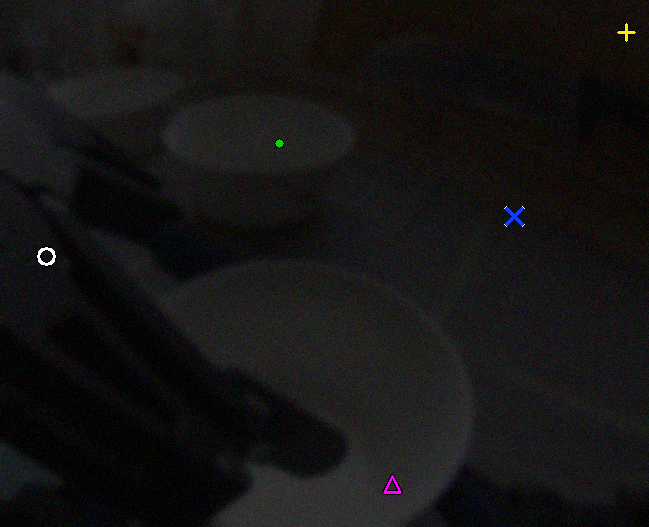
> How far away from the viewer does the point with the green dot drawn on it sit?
About 0.33 m
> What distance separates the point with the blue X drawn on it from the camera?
About 0.35 m
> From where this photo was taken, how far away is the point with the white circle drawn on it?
About 0.08 m
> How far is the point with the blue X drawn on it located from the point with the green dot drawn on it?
About 0.18 m
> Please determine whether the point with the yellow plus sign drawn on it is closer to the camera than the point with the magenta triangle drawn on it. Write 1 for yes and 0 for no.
0
